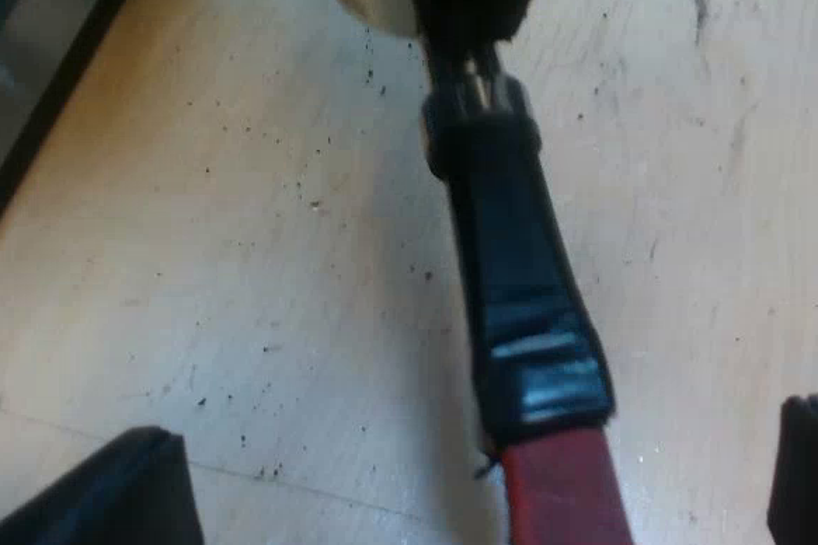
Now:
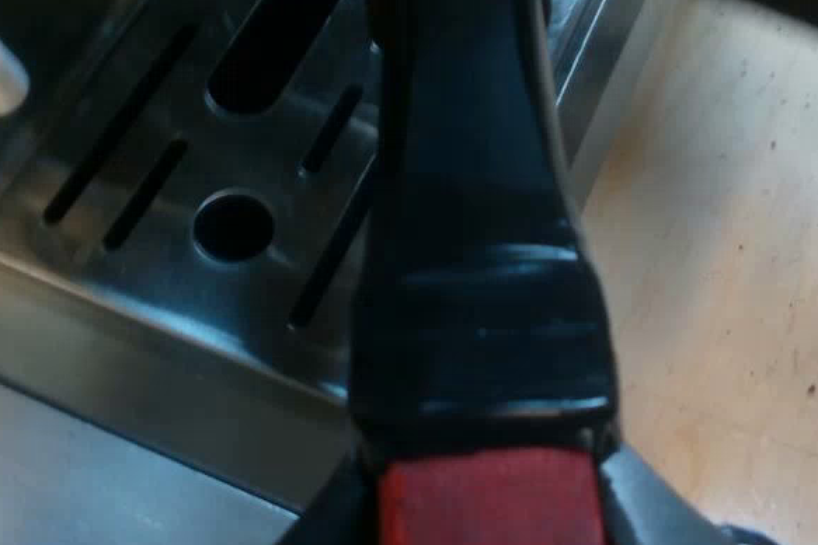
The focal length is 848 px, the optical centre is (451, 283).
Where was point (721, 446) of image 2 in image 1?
hidden
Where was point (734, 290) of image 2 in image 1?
[143, 311]
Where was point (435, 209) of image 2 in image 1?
moved
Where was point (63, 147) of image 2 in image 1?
out of view
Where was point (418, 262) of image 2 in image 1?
moved
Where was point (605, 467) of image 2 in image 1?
on the gripper
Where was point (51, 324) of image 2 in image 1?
out of view
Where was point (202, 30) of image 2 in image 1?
out of view
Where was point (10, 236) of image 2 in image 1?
out of view
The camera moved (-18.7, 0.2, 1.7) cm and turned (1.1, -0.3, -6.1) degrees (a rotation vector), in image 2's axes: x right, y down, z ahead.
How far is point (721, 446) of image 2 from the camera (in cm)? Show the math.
Same point in image 1: hidden, so can't triangulate
Estimated depth ≈ 24.3 cm
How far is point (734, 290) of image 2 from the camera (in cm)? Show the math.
Same point in image 1: (143, 311)
Lens distortion: small
Without the rotation = (143, 311) rotated by (-1.1, 0.3, 6.1) degrees = (146, 295)
Shift in x = 146 − 734 = -588 px
Pixels from centre = 146 − 451 = -305 px
Depth = (focal length × move right − pixels from centre × move ahead) / shift = (848 × (-18.7) − (-305) × 1.7) / (-588) = (-15857.6 − (-518.5)) / (-588) = -15339.1 / (-588) = 26.1 cm
